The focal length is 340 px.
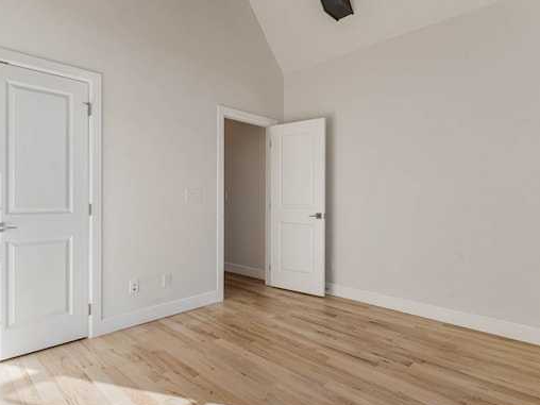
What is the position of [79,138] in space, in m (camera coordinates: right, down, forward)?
(-1.61, -0.54, 2.97)

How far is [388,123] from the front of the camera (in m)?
3.84

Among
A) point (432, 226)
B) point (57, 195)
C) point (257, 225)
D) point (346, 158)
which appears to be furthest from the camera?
point (257, 225)

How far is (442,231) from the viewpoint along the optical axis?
345cm

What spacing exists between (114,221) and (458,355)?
10.2ft

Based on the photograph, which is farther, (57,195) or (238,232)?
(238,232)

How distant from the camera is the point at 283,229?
4669 mm

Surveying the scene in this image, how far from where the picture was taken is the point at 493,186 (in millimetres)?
3116

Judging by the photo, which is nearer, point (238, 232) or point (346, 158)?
point (346, 158)

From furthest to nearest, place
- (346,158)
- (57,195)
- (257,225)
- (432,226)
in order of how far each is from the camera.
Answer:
1. (257,225)
2. (346,158)
3. (432,226)
4. (57,195)

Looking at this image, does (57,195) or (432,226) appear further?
(432,226)

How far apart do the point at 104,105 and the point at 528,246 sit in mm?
3939

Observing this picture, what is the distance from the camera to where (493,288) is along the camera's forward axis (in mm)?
3125

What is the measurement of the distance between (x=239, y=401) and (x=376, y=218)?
255 centimetres

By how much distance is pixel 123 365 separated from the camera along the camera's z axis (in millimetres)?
2553

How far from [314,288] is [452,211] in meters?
1.86

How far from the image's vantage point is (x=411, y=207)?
12.0 feet

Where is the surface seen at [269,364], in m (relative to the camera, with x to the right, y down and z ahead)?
(0.00, 1.20, 2.55)

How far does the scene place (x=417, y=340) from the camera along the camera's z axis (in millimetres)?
2940

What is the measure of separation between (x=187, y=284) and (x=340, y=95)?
289 centimetres

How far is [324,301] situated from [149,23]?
3514mm

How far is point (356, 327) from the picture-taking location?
10.7 feet

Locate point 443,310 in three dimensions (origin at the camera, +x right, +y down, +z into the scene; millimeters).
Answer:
(1758, 1096, 3415)
